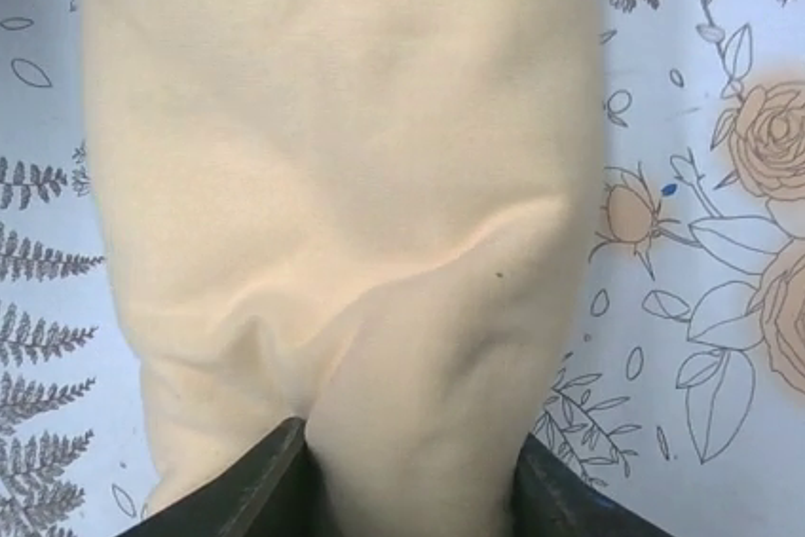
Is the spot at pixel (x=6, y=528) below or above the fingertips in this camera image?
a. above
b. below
b.
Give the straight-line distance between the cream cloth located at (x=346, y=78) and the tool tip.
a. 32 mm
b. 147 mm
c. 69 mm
c.
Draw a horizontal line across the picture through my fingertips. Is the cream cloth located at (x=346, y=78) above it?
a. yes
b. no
a.
